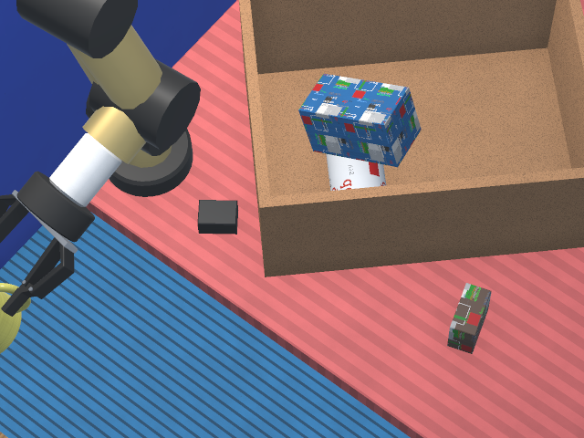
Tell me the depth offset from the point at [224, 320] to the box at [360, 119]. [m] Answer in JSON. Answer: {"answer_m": -0.91}
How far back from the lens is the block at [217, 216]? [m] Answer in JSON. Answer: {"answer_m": 2.10}
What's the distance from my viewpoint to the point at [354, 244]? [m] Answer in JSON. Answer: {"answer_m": 2.04}
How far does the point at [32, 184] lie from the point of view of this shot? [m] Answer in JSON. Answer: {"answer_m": 1.93}
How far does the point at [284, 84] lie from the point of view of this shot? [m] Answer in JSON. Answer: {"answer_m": 2.22}
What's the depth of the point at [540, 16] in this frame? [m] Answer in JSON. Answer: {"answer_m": 2.17}
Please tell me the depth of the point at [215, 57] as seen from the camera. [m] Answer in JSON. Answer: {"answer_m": 2.24}
